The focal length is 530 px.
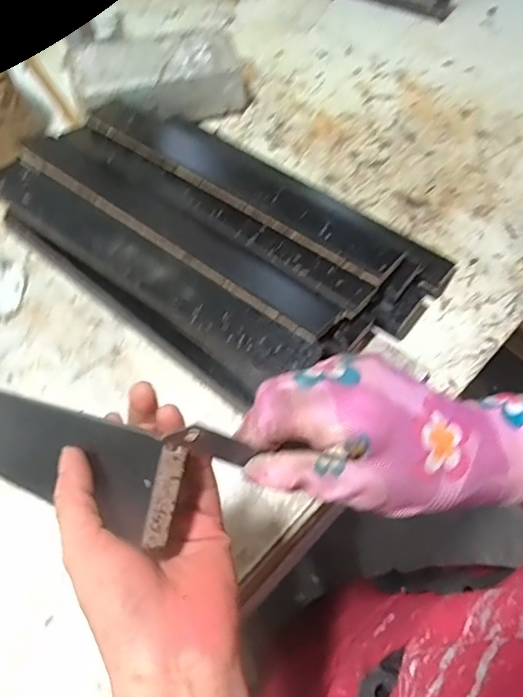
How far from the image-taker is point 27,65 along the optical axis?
2.535 feet

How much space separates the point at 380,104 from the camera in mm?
714

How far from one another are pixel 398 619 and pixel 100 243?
15.99 inches

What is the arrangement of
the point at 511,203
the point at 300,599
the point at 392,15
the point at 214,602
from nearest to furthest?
the point at 214,602, the point at 511,203, the point at 392,15, the point at 300,599

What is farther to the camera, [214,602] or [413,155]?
[413,155]

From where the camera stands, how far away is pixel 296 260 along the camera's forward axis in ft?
1.652

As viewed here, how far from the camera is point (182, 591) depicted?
231 millimetres

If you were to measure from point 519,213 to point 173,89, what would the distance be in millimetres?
437

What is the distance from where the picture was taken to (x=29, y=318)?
0.542 m

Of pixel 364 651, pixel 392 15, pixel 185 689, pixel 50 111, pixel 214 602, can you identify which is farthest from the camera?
pixel 392 15

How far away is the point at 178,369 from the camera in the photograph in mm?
502

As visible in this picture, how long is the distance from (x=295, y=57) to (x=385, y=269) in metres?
0.451

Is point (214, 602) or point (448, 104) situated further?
point (448, 104)

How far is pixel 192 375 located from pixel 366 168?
1.155 feet

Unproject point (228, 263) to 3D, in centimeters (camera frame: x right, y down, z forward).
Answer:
(-3.1, -8.0, 49.8)

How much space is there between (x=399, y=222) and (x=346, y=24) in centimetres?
40.4

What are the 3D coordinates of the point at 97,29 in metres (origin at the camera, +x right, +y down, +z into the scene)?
(-0.222, -0.432, 0.720)

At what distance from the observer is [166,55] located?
660 mm

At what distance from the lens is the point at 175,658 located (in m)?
0.213

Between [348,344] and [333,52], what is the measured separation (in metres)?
0.520

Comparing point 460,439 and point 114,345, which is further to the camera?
point 114,345

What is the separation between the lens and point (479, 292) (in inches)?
21.67

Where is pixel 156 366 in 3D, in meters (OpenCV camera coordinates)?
(-0.101, 0.017, 0.507)
